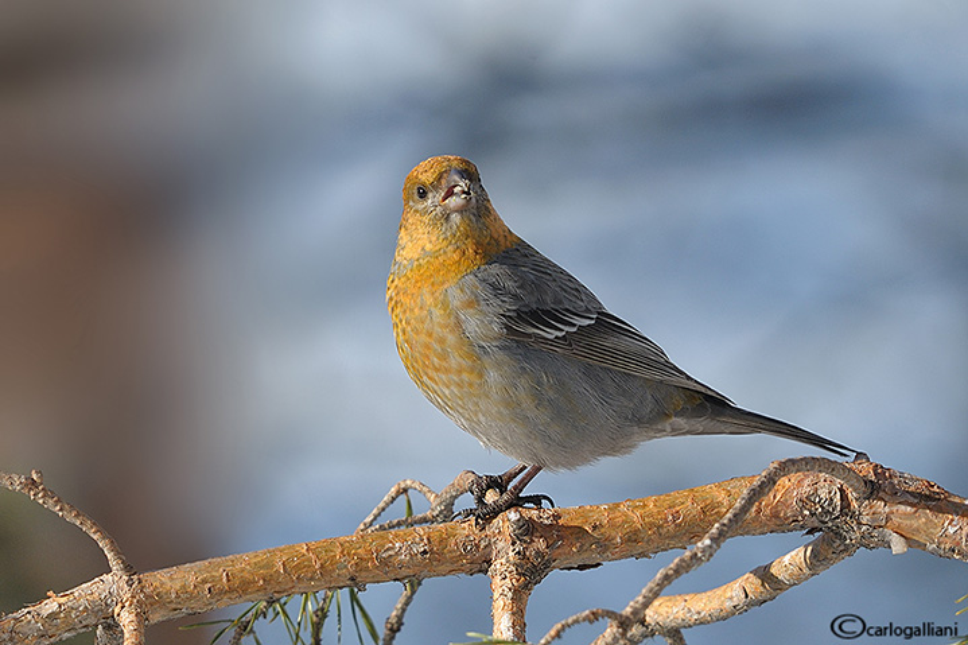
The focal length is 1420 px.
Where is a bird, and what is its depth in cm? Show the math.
Location: (532, 345)
Edge pixels: (399, 244), (847, 454)
Size in the image = √((847 - 399)² + (454 - 244)²) = 495 px
Physical size ≈ 18.3 cm
Depth = focal length · physical size / size in the image = 1420 · 18.3 / 495 = 52.5 cm
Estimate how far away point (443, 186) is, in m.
0.523
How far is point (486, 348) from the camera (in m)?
0.507
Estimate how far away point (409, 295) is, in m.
0.524
